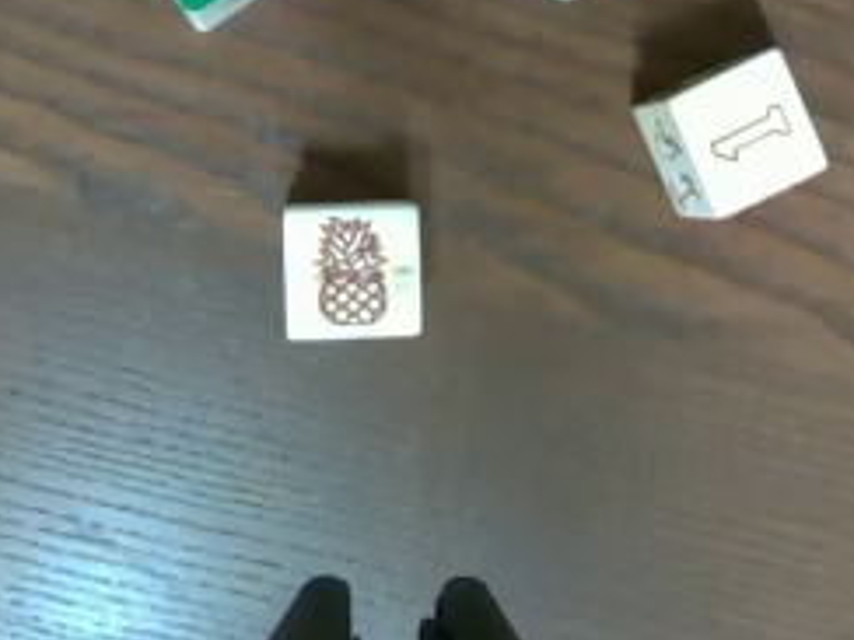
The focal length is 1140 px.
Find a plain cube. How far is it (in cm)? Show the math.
Location: (736, 148)
Edges: (661, 171), (802, 108)
Span in pixels = √((802 - 661)² + (171 - 108)²) = 154 px
True span ≈ 3.4 cm
Distance from the camera = focal length · true span / span in pixels = 1140 · 3.4 / 154 = 25.2 cm
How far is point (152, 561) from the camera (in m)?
0.282
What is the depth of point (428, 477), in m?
0.287
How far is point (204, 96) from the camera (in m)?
0.277
